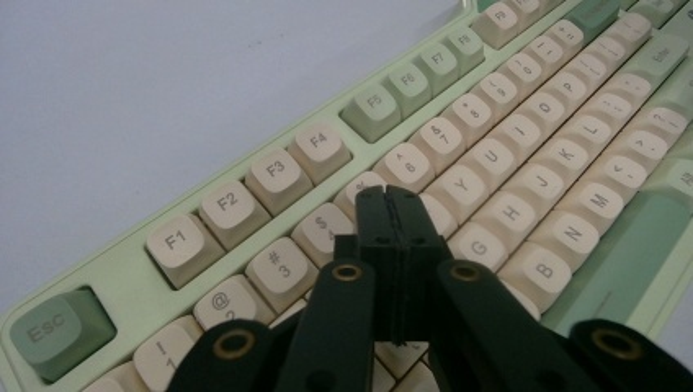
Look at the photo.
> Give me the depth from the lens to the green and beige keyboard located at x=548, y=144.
~5.6 inches
